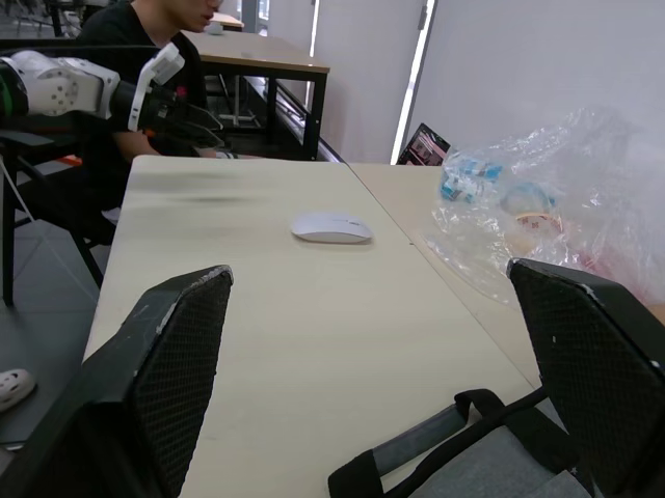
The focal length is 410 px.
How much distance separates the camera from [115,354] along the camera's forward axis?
0.203ft

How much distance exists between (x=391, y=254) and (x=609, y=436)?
482mm

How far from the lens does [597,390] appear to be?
0.231 ft

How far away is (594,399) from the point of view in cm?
7.1

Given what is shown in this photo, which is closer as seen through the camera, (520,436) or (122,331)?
(122,331)

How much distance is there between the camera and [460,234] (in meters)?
0.57

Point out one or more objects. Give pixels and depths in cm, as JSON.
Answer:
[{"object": "person", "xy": [126, 31], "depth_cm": 89.0}, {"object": "handles", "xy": [419, 440], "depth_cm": 31.2}]

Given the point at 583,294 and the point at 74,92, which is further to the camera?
the point at 74,92

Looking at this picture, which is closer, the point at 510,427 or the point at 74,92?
the point at 510,427

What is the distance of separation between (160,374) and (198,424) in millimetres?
21

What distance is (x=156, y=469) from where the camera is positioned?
0.06 meters

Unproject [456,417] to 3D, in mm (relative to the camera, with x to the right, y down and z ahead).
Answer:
(101, 141, 333)

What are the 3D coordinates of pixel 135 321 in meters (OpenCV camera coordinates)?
(-0.033, 0.013, 0.069)

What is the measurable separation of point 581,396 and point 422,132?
1.23m

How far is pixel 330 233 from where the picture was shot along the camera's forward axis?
0.55m

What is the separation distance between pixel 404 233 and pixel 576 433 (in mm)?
535

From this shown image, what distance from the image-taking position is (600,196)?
51.3 cm

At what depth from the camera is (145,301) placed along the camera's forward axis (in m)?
0.07
